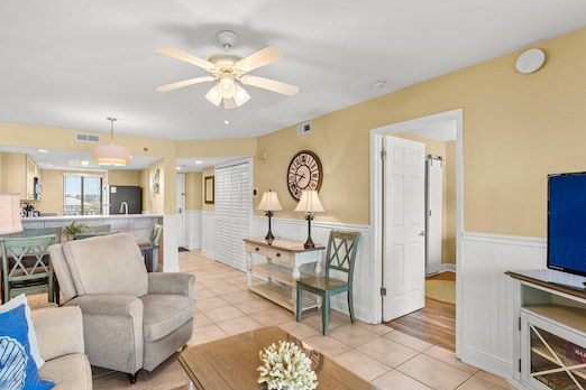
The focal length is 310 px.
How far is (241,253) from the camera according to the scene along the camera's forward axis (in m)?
5.65

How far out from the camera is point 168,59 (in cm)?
242

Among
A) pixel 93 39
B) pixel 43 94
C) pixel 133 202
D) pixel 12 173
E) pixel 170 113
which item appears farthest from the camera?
pixel 133 202

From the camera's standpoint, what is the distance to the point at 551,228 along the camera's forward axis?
201cm

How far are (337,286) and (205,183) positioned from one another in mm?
5151

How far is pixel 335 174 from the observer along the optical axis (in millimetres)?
3880

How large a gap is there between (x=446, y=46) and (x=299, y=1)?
1206 mm

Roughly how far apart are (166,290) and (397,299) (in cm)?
250

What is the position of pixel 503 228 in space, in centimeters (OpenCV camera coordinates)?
(161, 26, 244)

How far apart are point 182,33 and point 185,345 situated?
8.34 ft

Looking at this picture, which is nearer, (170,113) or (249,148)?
(170,113)

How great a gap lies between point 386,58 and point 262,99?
1416 millimetres

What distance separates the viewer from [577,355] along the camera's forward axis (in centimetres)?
169

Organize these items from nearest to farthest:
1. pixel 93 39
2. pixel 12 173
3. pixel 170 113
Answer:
pixel 93 39
pixel 170 113
pixel 12 173

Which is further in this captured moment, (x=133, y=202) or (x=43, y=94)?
(x=133, y=202)

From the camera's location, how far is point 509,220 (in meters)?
2.42

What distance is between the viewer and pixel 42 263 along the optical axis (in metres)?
3.10

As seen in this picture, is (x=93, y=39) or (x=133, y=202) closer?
(x=93, y=39)

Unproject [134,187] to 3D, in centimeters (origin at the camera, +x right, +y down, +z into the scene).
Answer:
(-434, -18, 820)

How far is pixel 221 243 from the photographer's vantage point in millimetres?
6288

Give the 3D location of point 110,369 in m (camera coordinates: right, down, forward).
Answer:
(-1.41, 1.35, 2.26)

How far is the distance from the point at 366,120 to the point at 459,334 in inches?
89.6

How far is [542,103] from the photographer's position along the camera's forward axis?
2.28 meters
